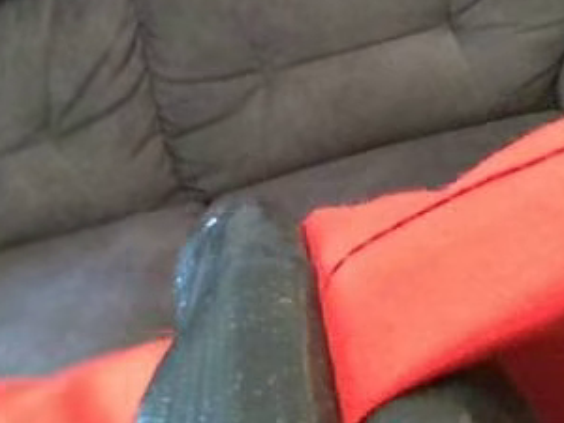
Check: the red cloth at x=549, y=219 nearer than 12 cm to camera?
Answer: Yes
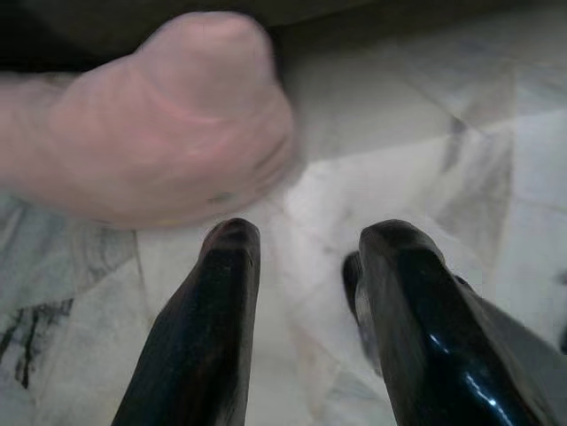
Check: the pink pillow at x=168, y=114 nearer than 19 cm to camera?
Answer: No
